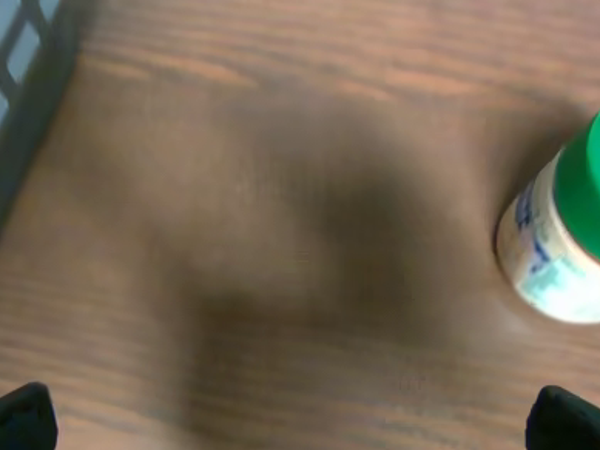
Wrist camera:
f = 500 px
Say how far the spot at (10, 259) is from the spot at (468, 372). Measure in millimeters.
216 millimeters
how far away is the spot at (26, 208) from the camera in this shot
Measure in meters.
0.243 meters
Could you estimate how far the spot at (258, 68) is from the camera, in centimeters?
27.9 centimeters
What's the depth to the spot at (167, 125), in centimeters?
26.4 centimeters
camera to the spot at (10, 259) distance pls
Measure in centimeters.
23.3 centimeters
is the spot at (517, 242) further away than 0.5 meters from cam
Nope
